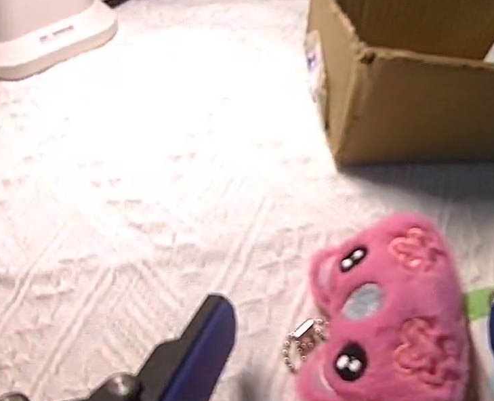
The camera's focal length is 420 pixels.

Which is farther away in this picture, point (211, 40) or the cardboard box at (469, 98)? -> point (211, 40)
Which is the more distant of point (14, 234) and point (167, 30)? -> point (167, 30)
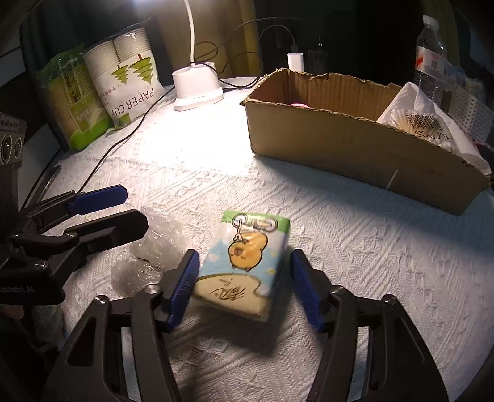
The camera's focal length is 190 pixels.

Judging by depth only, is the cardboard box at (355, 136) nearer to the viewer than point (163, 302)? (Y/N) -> N
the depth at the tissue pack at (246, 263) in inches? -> 4.0 inches
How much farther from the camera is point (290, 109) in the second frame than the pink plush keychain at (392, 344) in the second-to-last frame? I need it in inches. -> 1.0 inches
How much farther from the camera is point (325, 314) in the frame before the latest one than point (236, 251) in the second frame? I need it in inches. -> 1.6 inches
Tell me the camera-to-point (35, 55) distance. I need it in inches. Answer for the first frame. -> 9.8 inches
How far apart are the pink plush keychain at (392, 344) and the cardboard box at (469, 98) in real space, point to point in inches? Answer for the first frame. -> 4.4 inches
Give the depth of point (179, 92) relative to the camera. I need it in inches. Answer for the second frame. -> 13.2 inches
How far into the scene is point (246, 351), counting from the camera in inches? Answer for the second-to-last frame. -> 5.5 inches
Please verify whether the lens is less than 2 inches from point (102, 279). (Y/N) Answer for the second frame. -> N
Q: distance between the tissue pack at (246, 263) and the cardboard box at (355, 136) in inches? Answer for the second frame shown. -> 4.7 inches
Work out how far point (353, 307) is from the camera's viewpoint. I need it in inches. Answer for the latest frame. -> 2.4 inches
